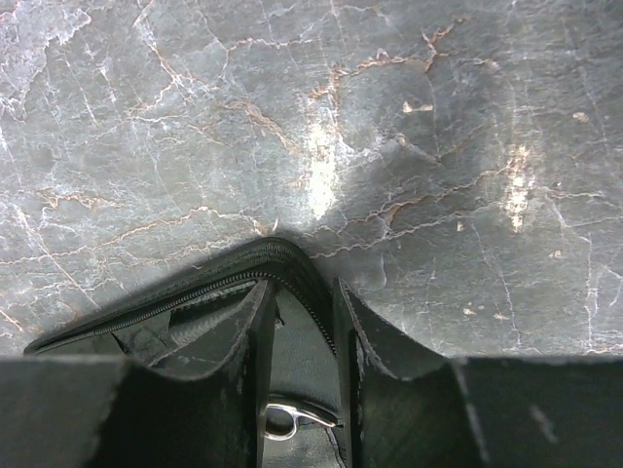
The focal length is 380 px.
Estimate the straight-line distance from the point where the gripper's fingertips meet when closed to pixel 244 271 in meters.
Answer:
0.026

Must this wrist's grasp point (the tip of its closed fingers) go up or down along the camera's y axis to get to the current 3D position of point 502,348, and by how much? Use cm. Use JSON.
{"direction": "down", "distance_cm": 2.1}

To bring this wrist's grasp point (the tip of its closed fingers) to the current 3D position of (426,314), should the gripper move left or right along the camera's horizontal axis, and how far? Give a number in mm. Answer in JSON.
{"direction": "right", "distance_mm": 46}

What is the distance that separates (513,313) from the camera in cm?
13.2

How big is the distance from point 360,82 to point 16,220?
0.201 meters

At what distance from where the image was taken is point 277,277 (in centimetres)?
14.9

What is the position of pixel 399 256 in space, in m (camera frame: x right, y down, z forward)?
(0.033, 0.008, 0.139)

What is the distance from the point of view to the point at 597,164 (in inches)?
4.25

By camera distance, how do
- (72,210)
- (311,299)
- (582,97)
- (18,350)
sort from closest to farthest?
(582,97)
(311,299)
(72,210)
(18,350)

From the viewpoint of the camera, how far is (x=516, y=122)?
111 mm

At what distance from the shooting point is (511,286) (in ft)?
0.424

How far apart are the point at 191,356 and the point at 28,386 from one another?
47mm

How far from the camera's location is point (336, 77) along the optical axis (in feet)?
0.405

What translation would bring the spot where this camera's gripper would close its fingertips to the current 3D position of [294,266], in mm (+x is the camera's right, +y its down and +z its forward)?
(-4, -8, 1)

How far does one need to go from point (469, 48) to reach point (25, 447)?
12.5 cm

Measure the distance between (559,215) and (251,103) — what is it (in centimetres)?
10.8

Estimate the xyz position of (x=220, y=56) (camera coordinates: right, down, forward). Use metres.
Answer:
(-0.032, -0.063, 0.134)

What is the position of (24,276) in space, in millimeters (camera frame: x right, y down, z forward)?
(-169, 25, 223)

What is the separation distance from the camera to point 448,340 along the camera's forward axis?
14.5 cm

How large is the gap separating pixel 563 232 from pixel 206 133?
0.128 meters

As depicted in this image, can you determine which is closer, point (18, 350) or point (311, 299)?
point (311, 299)

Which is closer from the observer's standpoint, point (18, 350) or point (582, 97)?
point (582, 97)

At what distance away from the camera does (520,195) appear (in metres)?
0.118

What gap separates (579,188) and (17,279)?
28.4 cm

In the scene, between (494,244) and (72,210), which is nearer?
(494,244)

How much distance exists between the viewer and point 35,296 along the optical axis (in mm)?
228

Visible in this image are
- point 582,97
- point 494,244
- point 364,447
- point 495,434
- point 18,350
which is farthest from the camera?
point 18,350
